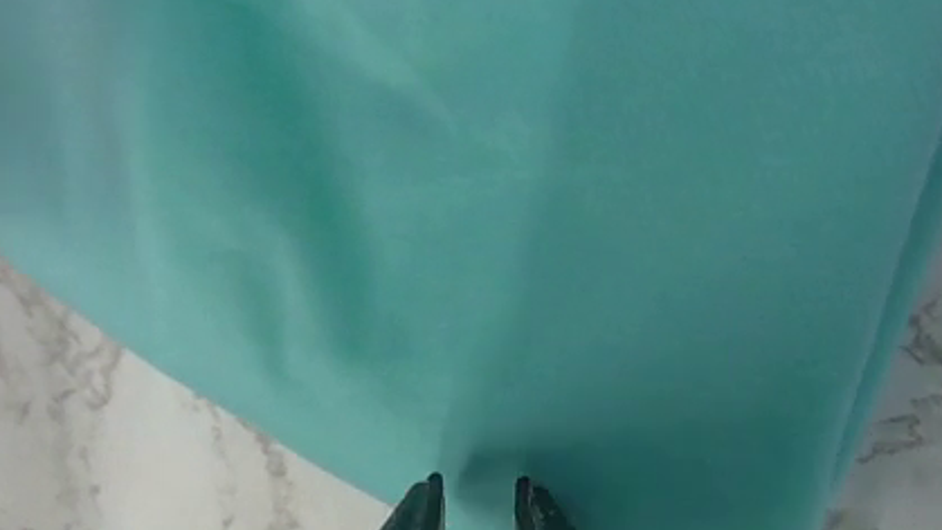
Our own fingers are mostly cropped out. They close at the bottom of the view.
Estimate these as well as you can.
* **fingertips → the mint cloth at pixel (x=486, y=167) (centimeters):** 6
